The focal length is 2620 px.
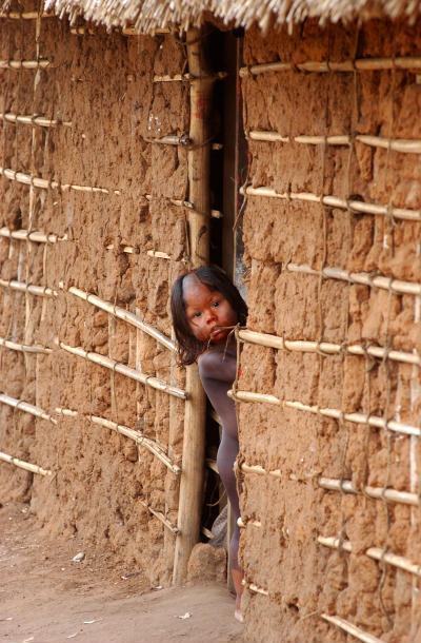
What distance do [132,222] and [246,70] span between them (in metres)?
2.56

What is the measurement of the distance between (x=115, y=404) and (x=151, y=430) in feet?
1.85

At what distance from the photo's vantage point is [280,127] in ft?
31.2

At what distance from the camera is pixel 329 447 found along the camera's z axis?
9111mm

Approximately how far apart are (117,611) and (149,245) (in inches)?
67.2

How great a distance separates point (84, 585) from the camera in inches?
498

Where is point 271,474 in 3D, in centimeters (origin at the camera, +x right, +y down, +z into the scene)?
(23, 58, 989)

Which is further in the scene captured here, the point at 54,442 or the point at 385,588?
the point at 54,442

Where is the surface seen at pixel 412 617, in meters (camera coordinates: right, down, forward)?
(0.64, 0.94, 8.37)

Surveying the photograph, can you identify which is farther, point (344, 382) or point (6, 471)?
point (6, 471)

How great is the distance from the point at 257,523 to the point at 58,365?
4053mm

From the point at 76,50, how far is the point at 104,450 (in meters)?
2.02

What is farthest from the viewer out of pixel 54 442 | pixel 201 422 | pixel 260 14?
pixel 54 442

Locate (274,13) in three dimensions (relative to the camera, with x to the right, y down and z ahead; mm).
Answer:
(202, -979, 8336)

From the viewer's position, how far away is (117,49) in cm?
1238

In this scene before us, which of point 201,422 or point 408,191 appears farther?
point 201,422

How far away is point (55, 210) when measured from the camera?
1402cm

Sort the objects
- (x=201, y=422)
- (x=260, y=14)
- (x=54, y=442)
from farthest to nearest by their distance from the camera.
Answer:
(x=54, y=442), (x=201, y=422), (x=260, y=14)

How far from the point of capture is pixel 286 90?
9396 millimetres

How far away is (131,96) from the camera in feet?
40.0

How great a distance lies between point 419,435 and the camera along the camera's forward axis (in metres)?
8.22

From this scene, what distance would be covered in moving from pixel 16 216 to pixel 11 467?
151cm

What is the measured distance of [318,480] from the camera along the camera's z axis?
921cm
